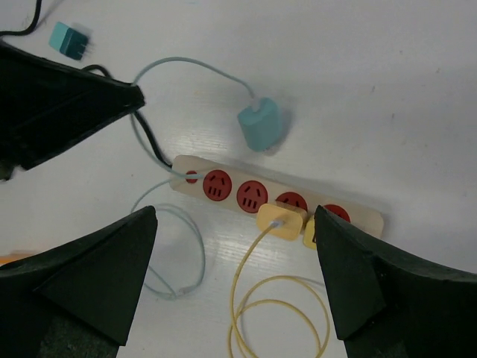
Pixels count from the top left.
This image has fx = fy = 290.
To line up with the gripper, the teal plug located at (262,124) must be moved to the left in this image.
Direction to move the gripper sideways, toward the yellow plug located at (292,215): right.
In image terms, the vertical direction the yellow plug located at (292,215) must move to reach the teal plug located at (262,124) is up.
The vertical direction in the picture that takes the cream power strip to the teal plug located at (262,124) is up.
